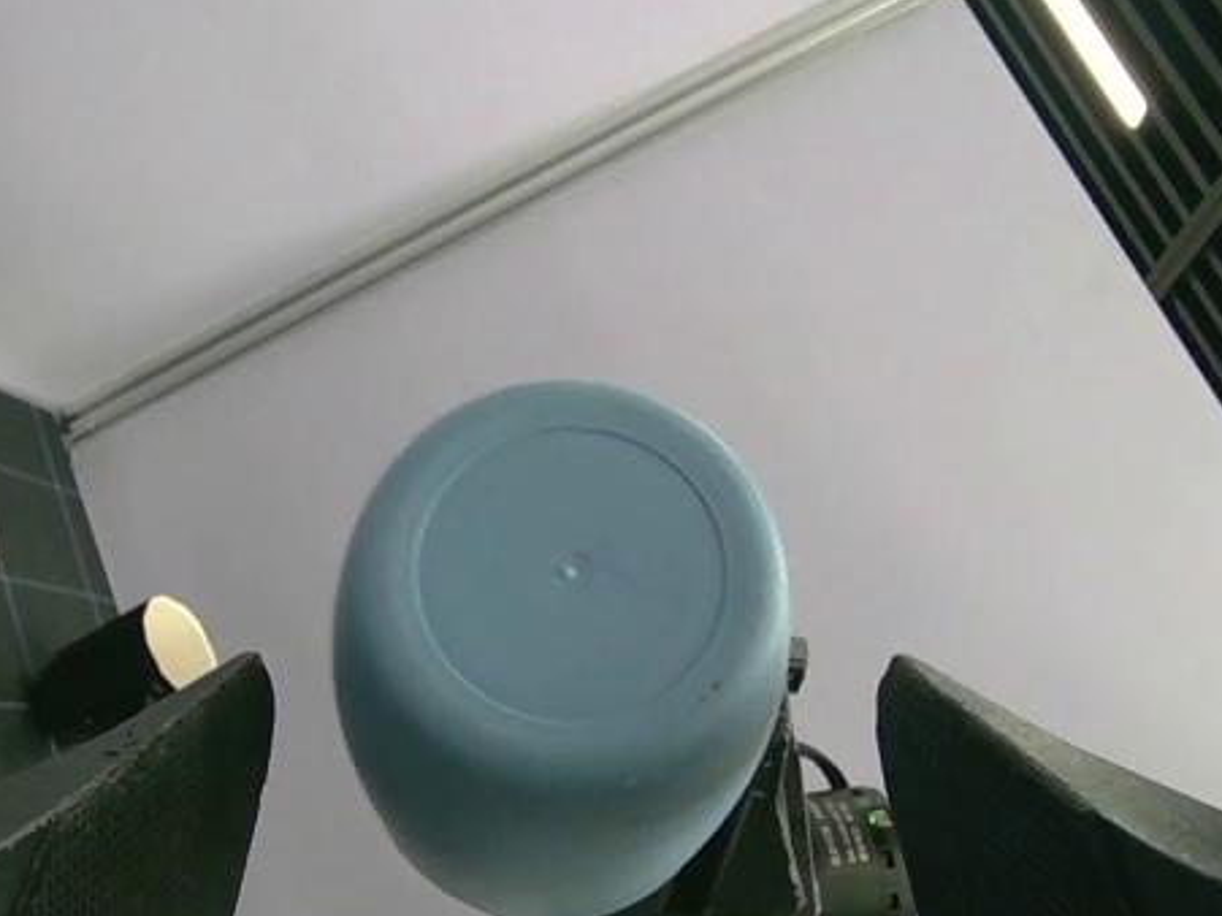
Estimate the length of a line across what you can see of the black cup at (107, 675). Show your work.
Real span ≈ 13.2 cm
Edge pixels: (37, 717), (198, 623)
Span in pixels = sqrt((198 - 37)^2 + (717 - 623)^2) = 186 px
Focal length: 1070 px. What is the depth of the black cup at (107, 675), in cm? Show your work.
Depth = focal length * real span / span in pixels = 1070 * 13.2 / 186 = 75.9 cm
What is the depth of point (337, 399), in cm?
101.6
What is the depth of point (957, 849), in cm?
8.5
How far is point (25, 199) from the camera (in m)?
0.770
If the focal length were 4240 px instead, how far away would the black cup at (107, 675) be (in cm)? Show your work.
Depth = focal length * real span / span in pixels = 4240 * 13.2 / 186 = 300.9 cm
